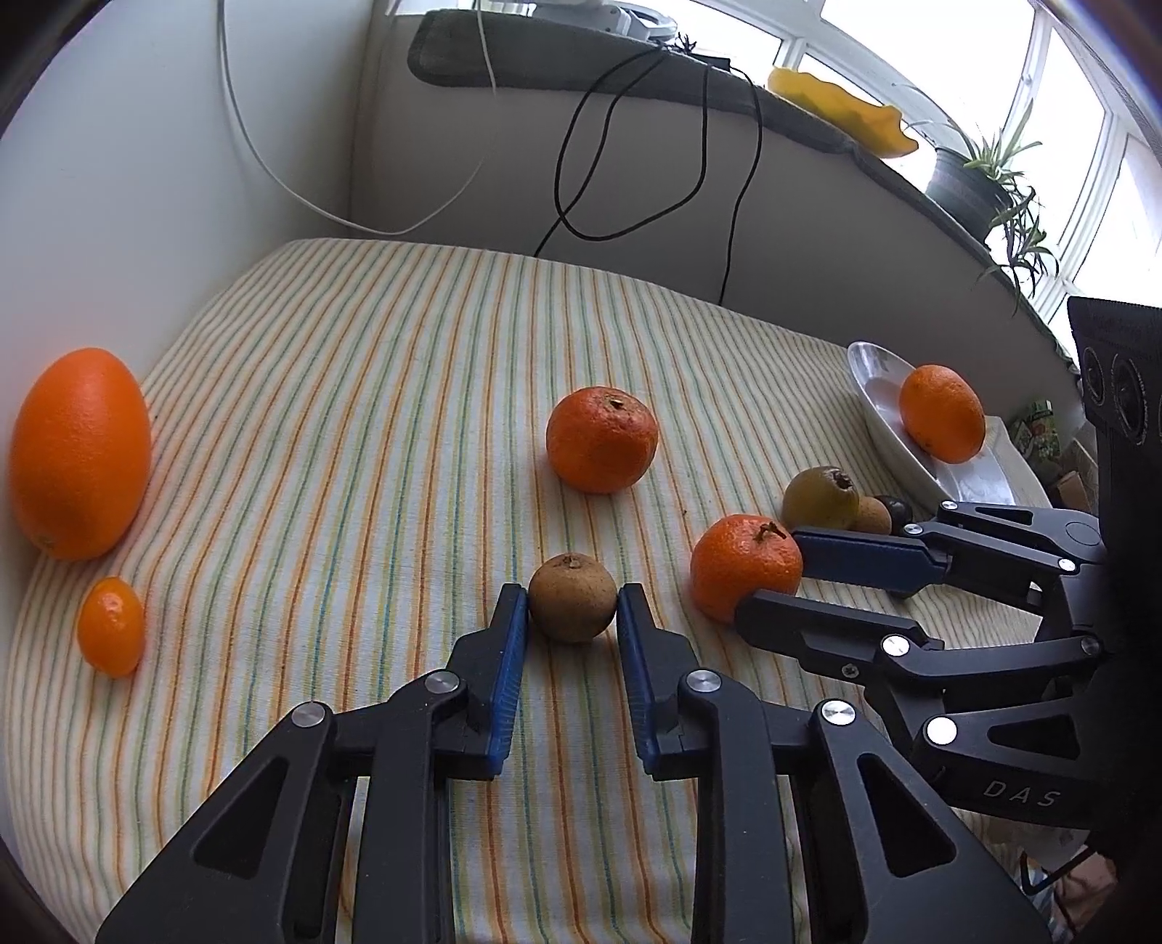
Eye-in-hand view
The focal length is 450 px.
Determine which object is narrower in real life: the small round brown fruit at [571, 588] or the tangerine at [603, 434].
Answer: the small round brown fruit
Is the tangerine down or up from the small round brown fruit at [571, 588] as it appears in the image?
Answer: up
To bring the striped cloth at [353, 483] to the tangerine, should the robot move it toward the left or the right side of the image?
Answer: right
